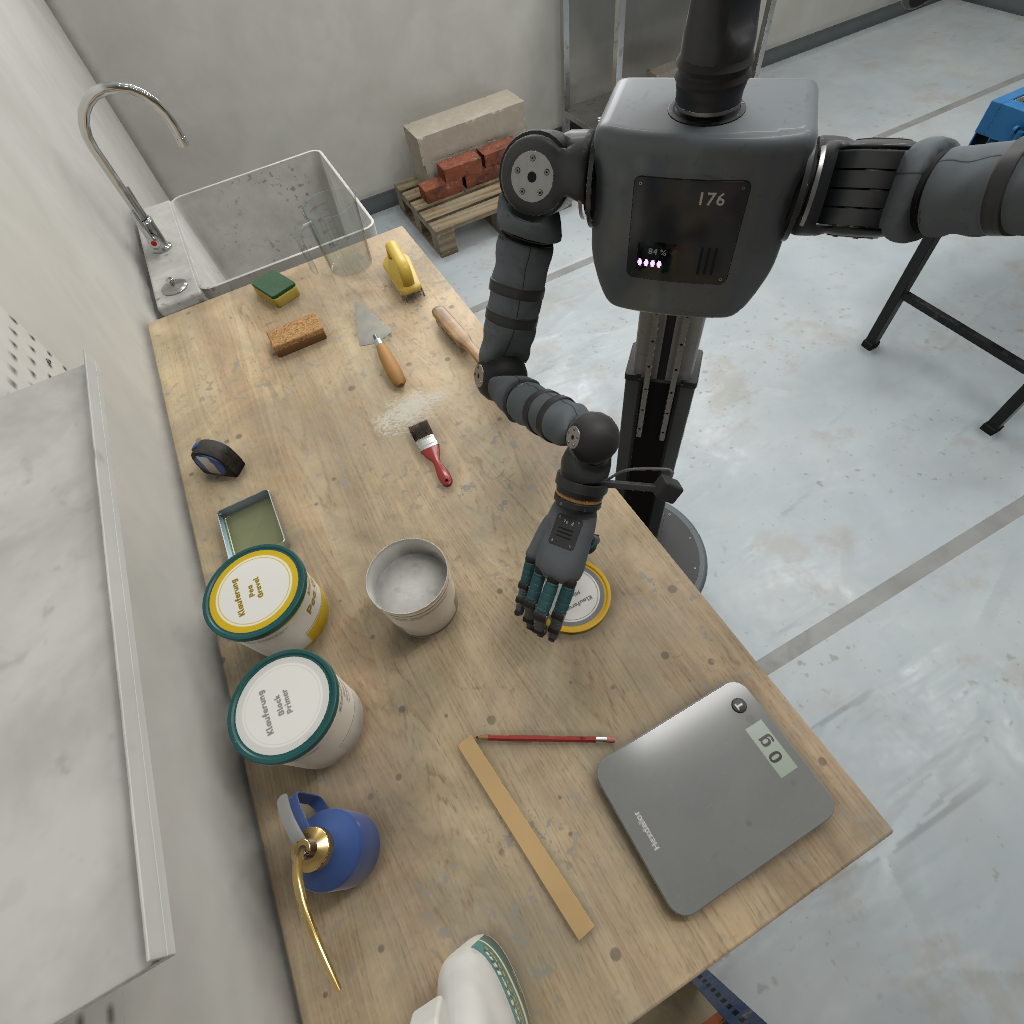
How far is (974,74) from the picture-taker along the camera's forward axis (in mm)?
3293

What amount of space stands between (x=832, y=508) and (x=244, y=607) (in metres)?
1.820

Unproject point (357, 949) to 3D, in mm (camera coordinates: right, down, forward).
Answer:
(-168, 477, 584)

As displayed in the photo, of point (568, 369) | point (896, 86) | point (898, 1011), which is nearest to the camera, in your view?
point (898, 1011)

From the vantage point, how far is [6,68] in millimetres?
1176

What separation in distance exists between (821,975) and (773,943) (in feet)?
0.345

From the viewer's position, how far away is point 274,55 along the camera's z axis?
2.438 meters

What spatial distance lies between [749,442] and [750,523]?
355 millimetres

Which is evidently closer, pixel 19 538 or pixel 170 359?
pixel 19 538

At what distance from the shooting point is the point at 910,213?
0.533m

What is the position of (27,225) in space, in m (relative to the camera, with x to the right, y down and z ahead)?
(-0.794, -0.469, 0.878)

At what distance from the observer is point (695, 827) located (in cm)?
59.7

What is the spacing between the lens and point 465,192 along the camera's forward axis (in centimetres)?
288.2

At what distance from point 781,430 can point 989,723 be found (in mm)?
1077

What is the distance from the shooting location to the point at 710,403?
211.1cm

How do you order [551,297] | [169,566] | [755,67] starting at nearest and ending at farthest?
[169,566], [551,297], [755,67]

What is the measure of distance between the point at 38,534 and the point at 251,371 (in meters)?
0.760

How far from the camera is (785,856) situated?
1.932ft

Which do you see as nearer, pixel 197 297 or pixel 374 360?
pixel 374 360

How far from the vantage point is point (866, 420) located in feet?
6.534

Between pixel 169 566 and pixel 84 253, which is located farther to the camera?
pixel 84 253

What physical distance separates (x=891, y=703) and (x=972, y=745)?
195 millimetres

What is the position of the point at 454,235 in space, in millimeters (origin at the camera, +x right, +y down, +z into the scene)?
(-297, -1427, 2765)
